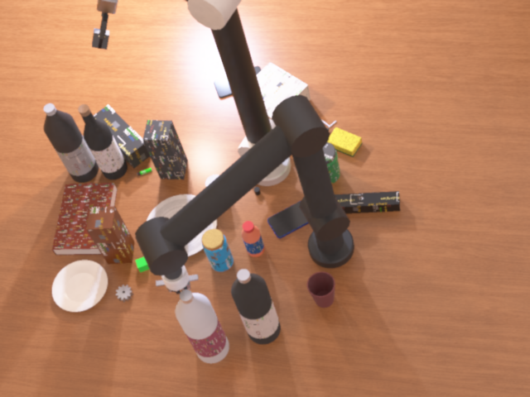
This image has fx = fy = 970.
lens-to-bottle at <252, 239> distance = 2.56 metres.
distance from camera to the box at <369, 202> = 2.62 metres.
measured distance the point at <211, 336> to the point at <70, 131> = 0.73 metres.
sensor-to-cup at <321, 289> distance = 2.54 metres.
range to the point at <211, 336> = 2.37 metres.
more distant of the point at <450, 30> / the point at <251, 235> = The point at <450, 30>.
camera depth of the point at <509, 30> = 2.91 metres.
